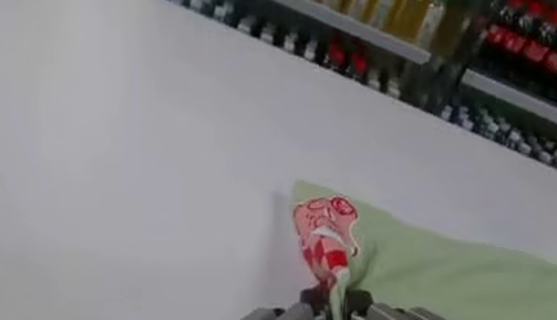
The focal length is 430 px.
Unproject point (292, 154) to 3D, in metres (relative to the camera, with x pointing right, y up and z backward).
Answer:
(0.011, 0.004, -0.334)

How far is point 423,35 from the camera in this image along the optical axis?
126.5cm

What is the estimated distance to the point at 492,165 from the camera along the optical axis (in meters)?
0.466

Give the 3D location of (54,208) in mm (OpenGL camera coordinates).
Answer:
(-108, -24, -212)

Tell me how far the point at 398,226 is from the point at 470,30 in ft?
3.344

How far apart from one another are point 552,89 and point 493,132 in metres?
0.216

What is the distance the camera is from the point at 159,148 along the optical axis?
282 millimetres

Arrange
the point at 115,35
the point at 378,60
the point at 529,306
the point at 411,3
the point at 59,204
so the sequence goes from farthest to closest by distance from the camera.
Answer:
1. the point at 378,60
2. the point at 411,3
3. the point at 115,35
4. the point at 529,306
5. the point at 59,204

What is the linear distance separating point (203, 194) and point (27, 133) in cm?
10.2

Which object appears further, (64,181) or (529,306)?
(529,306)

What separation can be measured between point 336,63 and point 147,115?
1105 millimetres

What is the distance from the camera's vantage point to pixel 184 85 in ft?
1.201

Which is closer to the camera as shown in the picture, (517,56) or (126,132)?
(126,132)

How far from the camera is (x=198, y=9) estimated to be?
1322 mm

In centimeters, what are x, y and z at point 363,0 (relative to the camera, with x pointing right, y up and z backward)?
(24.7, 45.6, -125.6)

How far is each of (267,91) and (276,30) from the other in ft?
3.666

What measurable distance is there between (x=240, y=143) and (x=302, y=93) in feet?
0.476

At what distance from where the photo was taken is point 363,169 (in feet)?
1.157

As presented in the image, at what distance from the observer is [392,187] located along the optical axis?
0.345 meters

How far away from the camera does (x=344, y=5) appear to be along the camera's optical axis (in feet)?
4.197

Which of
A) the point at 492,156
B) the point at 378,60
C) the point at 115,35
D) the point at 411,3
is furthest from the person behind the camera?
the point at 378,60

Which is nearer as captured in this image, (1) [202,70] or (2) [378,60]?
(1) [202,70]

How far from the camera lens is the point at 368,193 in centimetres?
32.5
